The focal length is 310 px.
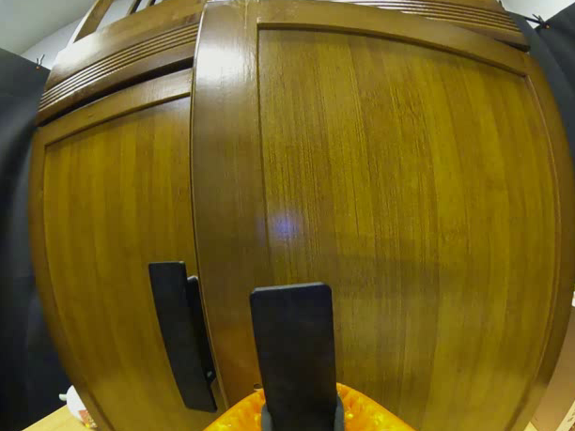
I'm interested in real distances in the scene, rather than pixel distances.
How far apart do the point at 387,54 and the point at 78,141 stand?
0.291 m

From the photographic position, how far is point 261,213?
0.149 metres

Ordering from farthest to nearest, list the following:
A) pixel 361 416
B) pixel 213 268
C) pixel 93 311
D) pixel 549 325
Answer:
pixel 93 311 > pixel 549 325 > pixel 213 268 > pixel 361 416

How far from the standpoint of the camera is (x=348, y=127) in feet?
0.548

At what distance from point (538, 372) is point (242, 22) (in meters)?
0.400

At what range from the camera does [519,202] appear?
0.570 feet

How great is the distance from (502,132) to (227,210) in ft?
0.664

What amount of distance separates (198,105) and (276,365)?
148mm

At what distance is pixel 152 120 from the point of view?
0.233 meters

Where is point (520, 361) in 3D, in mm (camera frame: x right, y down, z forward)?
(199, 135, 170)

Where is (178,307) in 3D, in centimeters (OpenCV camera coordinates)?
(-7.4, 6.7, 18.2)

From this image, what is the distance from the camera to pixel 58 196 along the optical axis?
25.1 cm

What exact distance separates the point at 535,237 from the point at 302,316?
0.649 feet

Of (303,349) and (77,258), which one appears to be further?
(77,258)

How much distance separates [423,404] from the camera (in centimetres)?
17.6

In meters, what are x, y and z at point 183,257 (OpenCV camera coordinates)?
(-0.082, 0.036, 0.225)

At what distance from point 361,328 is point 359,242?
0.061m

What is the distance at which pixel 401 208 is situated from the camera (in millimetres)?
172

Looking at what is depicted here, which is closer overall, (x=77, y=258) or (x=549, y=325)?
(x=549, y=325)

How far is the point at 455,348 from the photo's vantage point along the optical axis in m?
0.174

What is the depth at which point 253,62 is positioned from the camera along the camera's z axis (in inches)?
6.08

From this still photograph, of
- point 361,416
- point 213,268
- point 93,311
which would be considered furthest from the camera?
point 93,311
